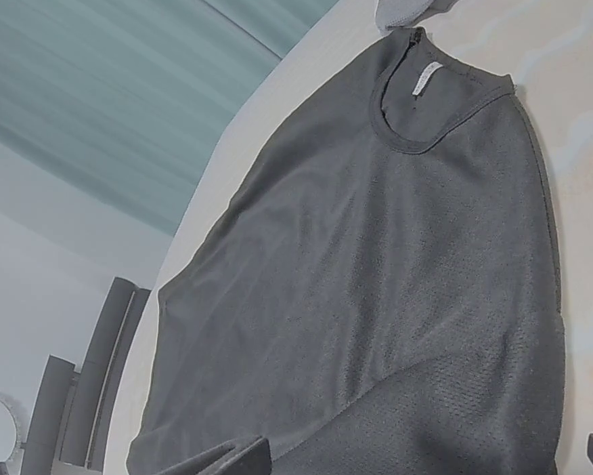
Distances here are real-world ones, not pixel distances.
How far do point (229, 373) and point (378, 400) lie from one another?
0.19m

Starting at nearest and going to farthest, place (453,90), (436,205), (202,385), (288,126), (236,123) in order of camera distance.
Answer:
1. (436,205)
2. (453,90)
3. (202,385)
4. (288,126)
5. (236,123)

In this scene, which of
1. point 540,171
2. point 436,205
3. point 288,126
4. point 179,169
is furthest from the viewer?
point 179,169

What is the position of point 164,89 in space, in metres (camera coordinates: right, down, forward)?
(-0.720, -0.762, 1.830)

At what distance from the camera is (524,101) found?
0.506ft

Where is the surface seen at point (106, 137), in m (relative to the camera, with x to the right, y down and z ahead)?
(-1.139, -0.579, 2.045)

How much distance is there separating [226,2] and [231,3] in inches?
0.88

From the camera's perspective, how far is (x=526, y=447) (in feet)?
0.25

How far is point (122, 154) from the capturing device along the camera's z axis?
2.14m

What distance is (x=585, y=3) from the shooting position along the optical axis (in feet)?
0.47

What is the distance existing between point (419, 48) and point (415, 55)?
0.046 ft

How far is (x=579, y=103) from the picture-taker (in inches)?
4.81

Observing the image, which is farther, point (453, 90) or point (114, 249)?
point (114, 249)

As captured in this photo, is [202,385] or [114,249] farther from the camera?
[114,249]

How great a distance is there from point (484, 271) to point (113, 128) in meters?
2.29

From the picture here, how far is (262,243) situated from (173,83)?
1.77m

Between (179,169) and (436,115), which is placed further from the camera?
(179,169)

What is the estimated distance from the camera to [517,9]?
20.1 cm

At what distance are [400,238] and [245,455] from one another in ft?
0.43

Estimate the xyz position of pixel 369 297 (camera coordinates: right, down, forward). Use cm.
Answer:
(3.7, 3.1, 17.7)

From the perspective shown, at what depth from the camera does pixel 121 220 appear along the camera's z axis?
2523mm

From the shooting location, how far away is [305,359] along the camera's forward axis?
0.665 feet

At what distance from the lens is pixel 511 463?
76 mm
